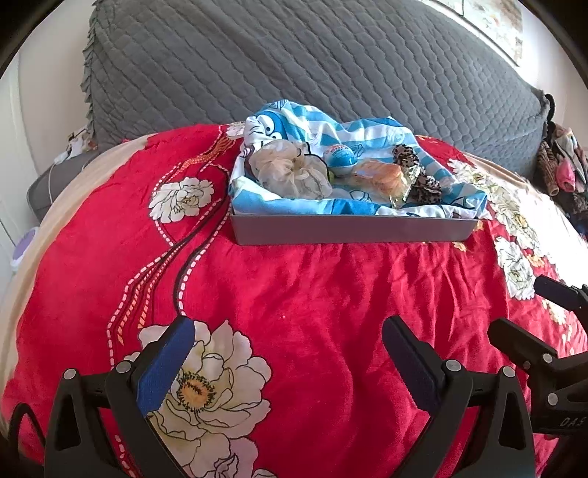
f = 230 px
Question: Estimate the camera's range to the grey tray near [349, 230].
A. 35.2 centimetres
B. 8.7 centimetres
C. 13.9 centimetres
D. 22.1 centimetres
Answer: D

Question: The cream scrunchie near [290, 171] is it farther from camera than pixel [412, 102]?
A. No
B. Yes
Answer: A

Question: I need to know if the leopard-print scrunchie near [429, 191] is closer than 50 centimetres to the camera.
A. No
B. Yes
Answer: B

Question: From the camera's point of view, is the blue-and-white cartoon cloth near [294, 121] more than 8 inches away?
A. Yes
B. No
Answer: A

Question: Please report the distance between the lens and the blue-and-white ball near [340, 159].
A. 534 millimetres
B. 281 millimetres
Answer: B

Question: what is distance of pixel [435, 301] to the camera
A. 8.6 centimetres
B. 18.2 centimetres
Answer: B

